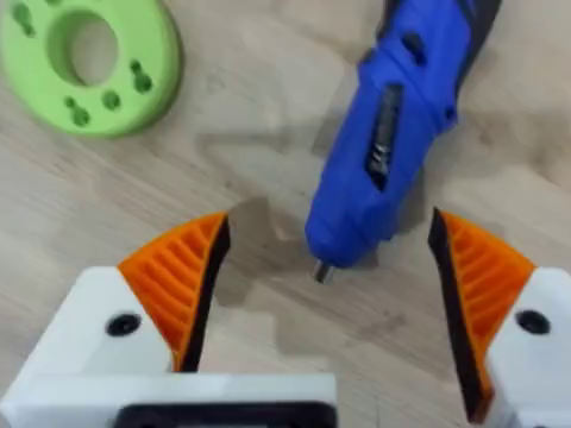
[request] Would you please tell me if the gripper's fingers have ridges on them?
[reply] Yes, they have ridges.
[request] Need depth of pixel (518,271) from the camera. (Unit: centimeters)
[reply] 13.8 cm
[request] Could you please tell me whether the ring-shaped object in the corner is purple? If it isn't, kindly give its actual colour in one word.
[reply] Green.
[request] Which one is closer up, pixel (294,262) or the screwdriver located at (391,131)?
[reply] The screwdriver located at (391,131)
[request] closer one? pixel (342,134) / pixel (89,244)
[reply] Pixel (342,134)
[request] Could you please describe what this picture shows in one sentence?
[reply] A gripper with orange ribbed fingers is positioned over a pale wooden surface holding a blue tool with a metal tip and a lime-green ring with holes in it.
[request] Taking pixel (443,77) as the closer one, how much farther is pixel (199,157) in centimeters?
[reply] 5.1 cm
